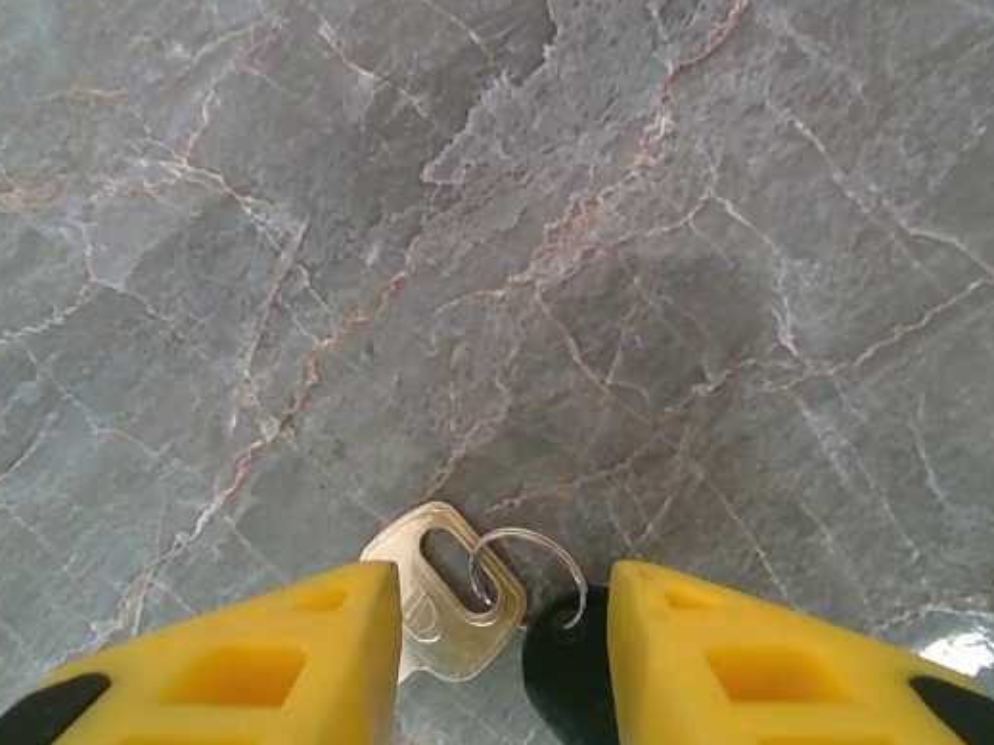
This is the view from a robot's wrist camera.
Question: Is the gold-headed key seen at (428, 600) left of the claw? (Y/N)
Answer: Y

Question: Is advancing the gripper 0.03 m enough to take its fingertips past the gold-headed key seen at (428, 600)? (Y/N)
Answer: Y

